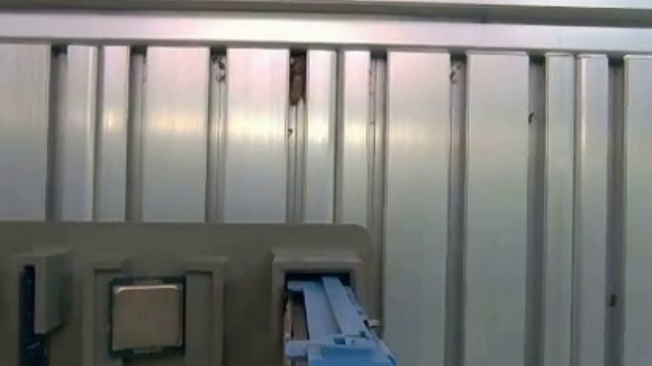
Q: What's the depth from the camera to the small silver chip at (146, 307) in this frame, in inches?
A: 11.3in
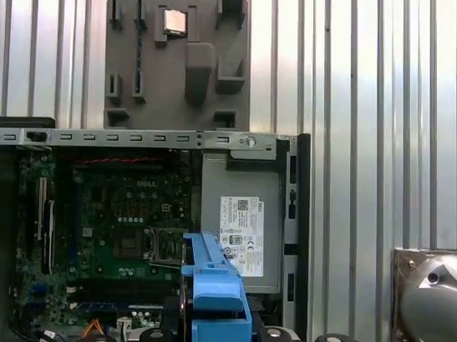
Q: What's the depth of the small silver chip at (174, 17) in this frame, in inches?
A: 18.7in
